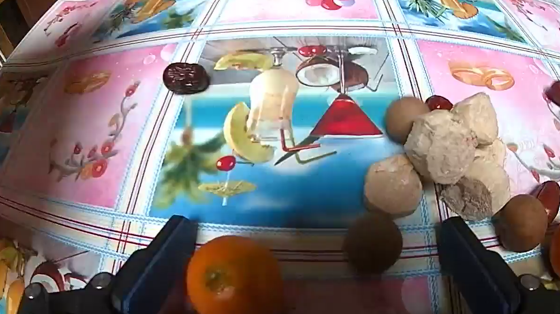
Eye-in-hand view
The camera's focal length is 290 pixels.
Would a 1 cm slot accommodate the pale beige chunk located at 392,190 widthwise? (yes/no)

no

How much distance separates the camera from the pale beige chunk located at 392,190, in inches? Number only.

4.2

